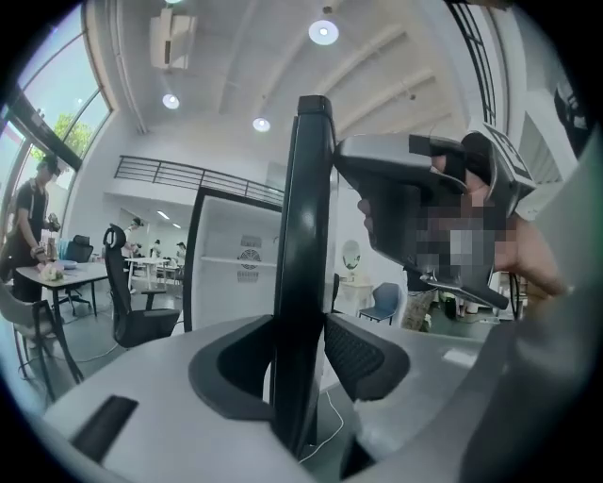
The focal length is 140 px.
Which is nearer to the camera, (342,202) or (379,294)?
(379,294)

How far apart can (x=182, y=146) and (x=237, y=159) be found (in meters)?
1.88

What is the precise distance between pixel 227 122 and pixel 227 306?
5.98m

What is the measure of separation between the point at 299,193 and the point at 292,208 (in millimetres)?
13

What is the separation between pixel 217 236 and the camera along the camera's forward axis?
0.48 m

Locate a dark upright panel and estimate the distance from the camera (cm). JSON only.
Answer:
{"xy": [304, 264], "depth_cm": 10.3}

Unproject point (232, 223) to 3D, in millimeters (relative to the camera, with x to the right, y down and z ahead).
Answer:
(-254, -73, 494)

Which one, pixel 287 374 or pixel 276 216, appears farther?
pixel 276 216

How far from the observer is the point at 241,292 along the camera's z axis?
53.5 cm

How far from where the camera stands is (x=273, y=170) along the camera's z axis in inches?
194.04

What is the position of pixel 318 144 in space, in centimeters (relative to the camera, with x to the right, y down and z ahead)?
(1.5, -8.5, 10.8)

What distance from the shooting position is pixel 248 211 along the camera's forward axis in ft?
1.38

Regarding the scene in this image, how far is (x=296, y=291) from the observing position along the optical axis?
10.1cm

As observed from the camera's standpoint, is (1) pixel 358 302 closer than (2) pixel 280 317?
No

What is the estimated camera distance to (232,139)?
156.08 inches

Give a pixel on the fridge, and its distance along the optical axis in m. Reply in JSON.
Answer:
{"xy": [236, 282], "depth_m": 0.523}

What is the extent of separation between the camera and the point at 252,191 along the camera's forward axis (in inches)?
178.06

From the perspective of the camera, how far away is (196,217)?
295 millimetres

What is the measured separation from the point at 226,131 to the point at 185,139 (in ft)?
4.60
